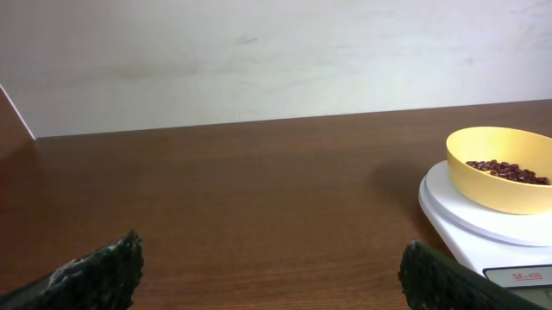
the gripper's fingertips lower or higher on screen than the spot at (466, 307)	higher
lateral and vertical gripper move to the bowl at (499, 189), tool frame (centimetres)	right by 21.0, down by 7.1
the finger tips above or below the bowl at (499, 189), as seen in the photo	below
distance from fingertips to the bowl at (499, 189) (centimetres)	26.7
